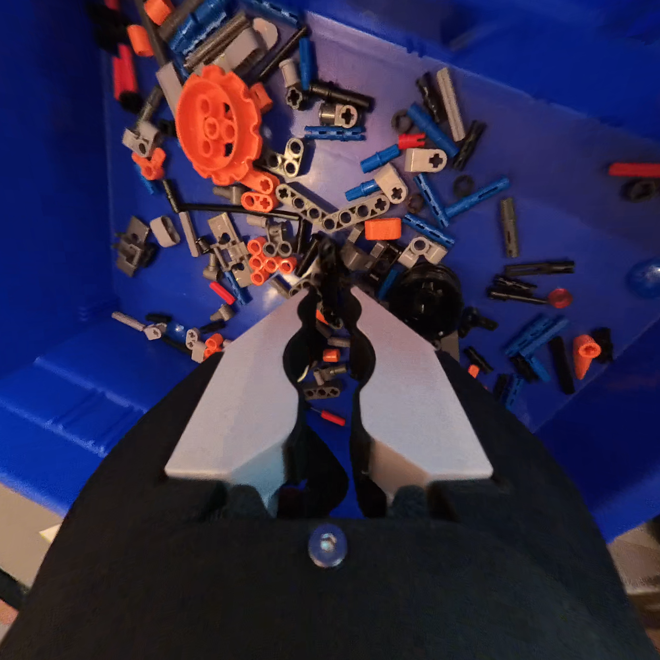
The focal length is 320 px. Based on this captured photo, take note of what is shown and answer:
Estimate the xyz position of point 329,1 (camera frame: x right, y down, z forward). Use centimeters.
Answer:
(0.0, -10.4, 9.9)

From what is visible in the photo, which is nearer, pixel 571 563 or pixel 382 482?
pixel 571 563

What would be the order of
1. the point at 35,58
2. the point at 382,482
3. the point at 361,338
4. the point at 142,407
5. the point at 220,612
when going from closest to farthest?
the point at 220,612, the point at 382,482, the point at 361,338, the point at 35,58, the point at 142,407

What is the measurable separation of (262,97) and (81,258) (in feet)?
0.44

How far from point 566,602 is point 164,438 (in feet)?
0.24

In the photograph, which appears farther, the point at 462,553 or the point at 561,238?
the point at 561,238

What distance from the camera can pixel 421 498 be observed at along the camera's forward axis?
2.31 inches

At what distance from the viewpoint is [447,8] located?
3.07 inches

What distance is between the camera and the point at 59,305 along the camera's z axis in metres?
0.18

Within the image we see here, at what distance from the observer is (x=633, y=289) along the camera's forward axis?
12.6cm

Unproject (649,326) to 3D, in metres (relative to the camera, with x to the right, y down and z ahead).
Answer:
(0.132, -0.001, 0.132)

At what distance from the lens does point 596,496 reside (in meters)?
0.13

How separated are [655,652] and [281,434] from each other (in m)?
0.06

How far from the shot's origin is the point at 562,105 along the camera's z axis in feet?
0.35

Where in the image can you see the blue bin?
(31, 197)

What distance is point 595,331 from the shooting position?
0.14 m

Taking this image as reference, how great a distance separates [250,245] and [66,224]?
0.10 m

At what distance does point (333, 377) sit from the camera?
0.19 metres
